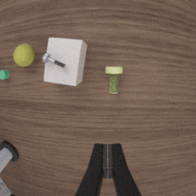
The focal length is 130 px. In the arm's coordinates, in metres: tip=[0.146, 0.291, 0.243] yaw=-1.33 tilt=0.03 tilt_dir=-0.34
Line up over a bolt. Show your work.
Bolt: at (113, 77)
Going straight down, the gripper lands at: (106, 85)
Offset right in the image ≈ 0.017 m
Offset up in the image ≈ 0.024 m
Image right, in the arm's axes = (cos(yaw), sin(yaw)) = (cos(-1.33), sin(-1.33)) = (0.238, -0.971)
Image up, in the arm's axes = (-sin(yaw), cos(yaw)) = (0.971, 0.238)
Move = offset right × image right + offset up × image up = 0.017 × (0.238, -0.971) + 0.024 × (0.971, 0.238) = (0.027, -0.011) m
Goal = tip + move = (0.146, 0.291) + (0.027, -0.011) = (0.173, 0.280) m
Length of the move = √(0.027² + (-0.011)²) = 0.029 m
Lined up to begin with (within 0.02 m)? 0.029 ≥ 0.02, so no
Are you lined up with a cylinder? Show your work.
Cylinder: at (4, 74)
Going straight down, the gripper lands at: (106, 85)
Offset right in the image ≈ -0.283 m
Offset up in the image ≈ 0.041 m
Image right, in the arm's axes = (cos(yaw), sin(yaw)) = (cos(-1.33), sin(-1.33)) = (0.238, -0.971)
Image up, in the arm's axes = (-sin(yaw), cos(yaw)) = (0.971, 0.238)
Move = offset right × image right + offset up × image up = -0.283 × (0.238, -0.971) + 0.041 × (0.971, 0.238) = (-0.028, 0.285) m
Goal = tip + move = (0.146, 0.291) + (-0.028, 0.285) = (0.118, 0.576) m
Length of the move = √((-0.028)² + 0.285²) = 0.286 m
Lined up (within 0.02 m)? 0.286 ≥ 0.02, so no
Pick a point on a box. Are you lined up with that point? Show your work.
Box: at (68, 57)
Going straight down, the gripper lands at: (106, 85)
Offset right in the image ≈ -0.072 m
Offset up in the image ≈ 0.068 m
Image right, in the arm's axes = (cos(yaw), sin(yaw)) = (cos(-1.33), sin(-1.33)) = (0.238, -0.971)
Image up, in the arm's axes = (-sin(yaw), cos(yaw)) = (0.971, 0.238)
Move = offset right × image right + offset up × image up = -0.072 × (0.238, -0.971) + 0.068 × (0.971, 0.238) = (0.049, 0.086) m
Goal = tip + move = (0.146, 0.291) + (0.049, 0.086) = (0.195, 0.377) m
Length of the move = √(0.049² + 0.086²) = 0.099 m
Lined up (within 0.02 m)? 0.099 ≥ 0.02, so no
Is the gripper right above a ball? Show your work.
Ball: at (24, 55)
Going straight down, the gripper lands at: (106, 85)
Offset right in the image ≈ -0.186 m
Offset up in the image ≈ 0.082 m
Image right, in the arm's axes = (cos(yaw), sin(yaw)) = (cos(-1.33), sin(-1.33)) = (0.238, -0.971)
Image up, in the arm's axes = (-sin(yaw), cos(yaw)) = (0.971, 0.238)
Move = offset right × image right + offset up × image up = -0.186 × (0.238, -0.971) + 0.082 × (0.971, 0.238) = (0.035, 0.200) m
Goal = tip + move = (0.146, 0.291) + (0.035, 0.200) = (0.181, 0.491) m
Length of the move = √(0.035² + 0.200²) = 0.203 m
Lined up (within 0.02 m)? 0.203 ≥ 0.02, so no
